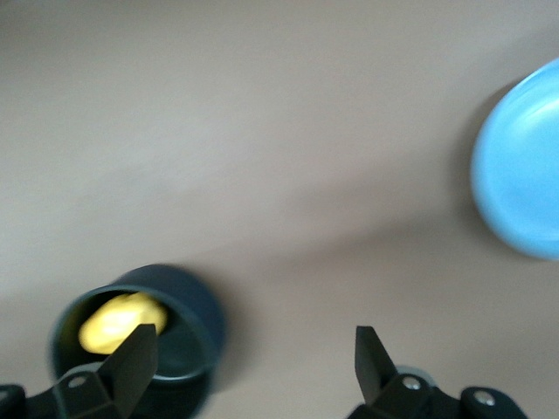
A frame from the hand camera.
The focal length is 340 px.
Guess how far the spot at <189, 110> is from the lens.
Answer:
It's about 37.6 cm away.
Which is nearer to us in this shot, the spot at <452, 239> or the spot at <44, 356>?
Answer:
The spot at <452, 239> is in front.
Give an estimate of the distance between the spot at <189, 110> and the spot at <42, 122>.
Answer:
It's about 17.7 cm.
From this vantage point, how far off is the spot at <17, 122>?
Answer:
Maybe 39.3 cm.
